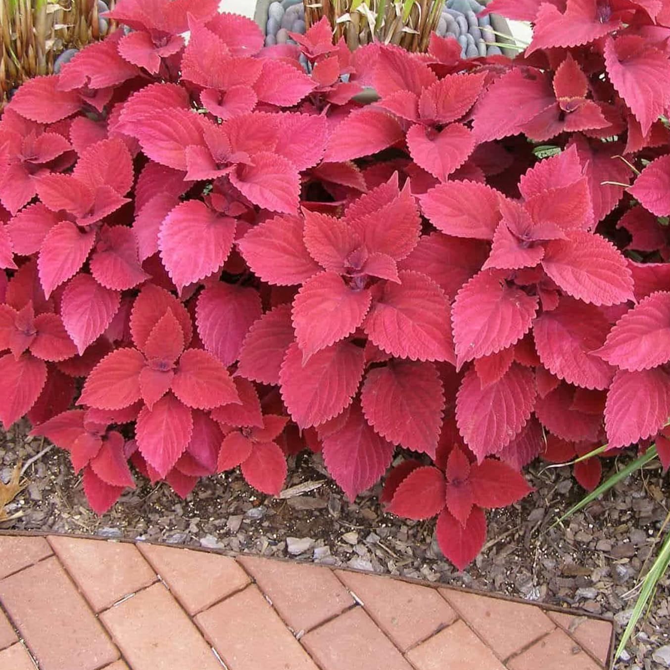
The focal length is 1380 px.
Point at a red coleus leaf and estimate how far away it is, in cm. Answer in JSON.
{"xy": [641, 76], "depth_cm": 182.2}
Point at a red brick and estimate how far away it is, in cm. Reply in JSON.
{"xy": [500, 621], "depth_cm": 188.3}
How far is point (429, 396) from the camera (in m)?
1.825
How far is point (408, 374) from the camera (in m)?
1.844
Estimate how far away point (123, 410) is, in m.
1.916
